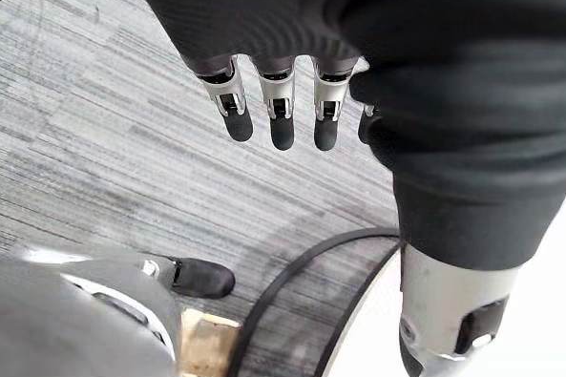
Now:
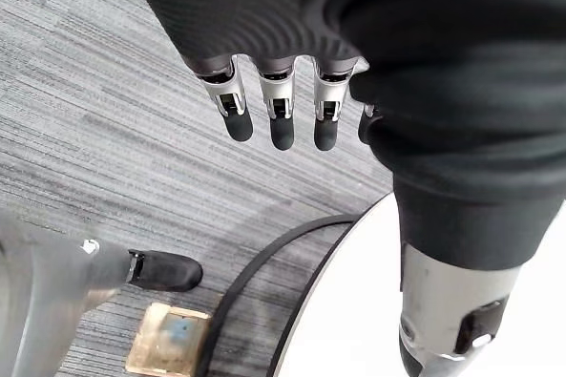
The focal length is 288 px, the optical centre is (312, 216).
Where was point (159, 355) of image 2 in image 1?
[192, 361]
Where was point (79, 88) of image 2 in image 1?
[128, 100]
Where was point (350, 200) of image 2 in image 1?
[384, 213]
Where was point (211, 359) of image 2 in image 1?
[240, 368]
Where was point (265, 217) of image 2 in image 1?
[297, 227]
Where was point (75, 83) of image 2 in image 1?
[124, 95]
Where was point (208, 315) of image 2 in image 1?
[238, 323]
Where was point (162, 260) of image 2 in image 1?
[198, 267]
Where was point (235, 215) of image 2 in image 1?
[267, 225]
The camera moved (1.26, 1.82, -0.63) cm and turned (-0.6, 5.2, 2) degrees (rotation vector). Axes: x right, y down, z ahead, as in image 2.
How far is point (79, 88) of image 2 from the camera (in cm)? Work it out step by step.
In image 1: (128, 100)
Lens distortion: small
Without the rotation = (128, 100) rotated by (0.6, -5.2, -2) degrees = (83, 96)
Disparity in y = 96 - 88 = 8 px, too small to triangulate
Depth by eye ~ 53.3 cm
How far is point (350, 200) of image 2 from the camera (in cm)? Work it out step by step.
In image 1: (384, 213)
Lens distortion: small
Without the rotation = (384, 213) rotated by (0.6, -5.2, -2) degrees = (357, 208)
Disparity in y = 208 - 200 = 8 px, too small to triangulate
Depth by eye ~ 70.6 cm
